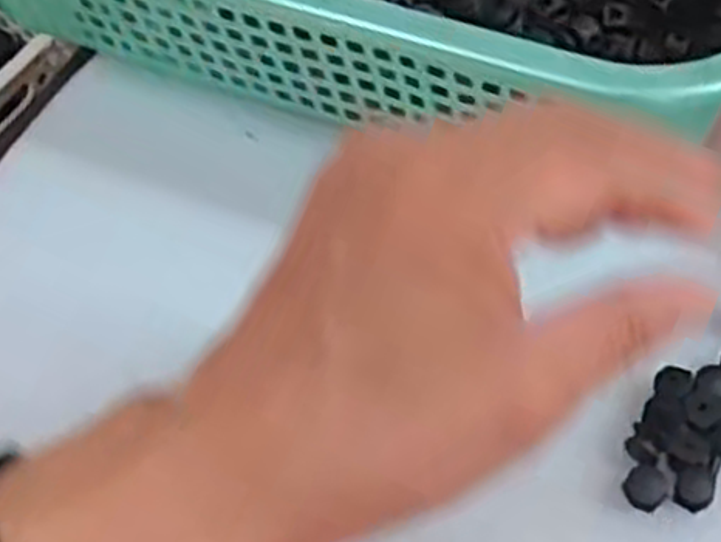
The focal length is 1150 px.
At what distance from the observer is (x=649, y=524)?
0.372 m

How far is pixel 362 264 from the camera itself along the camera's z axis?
236mm

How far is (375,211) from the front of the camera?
0.236 m

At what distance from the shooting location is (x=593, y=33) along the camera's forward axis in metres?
0.457

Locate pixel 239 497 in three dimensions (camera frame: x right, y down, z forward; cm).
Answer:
(-2.4, 4.5, 24.1)

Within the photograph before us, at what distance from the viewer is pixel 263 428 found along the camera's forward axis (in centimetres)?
24.0

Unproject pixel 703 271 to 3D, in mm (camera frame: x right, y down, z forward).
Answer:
(124, 0, 409)

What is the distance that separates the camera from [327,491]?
245 mm

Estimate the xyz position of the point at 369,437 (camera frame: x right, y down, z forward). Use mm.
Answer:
(2, 34, 242)

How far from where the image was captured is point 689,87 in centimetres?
34.6

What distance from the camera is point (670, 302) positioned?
0.891 ft

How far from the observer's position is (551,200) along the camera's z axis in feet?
0.790
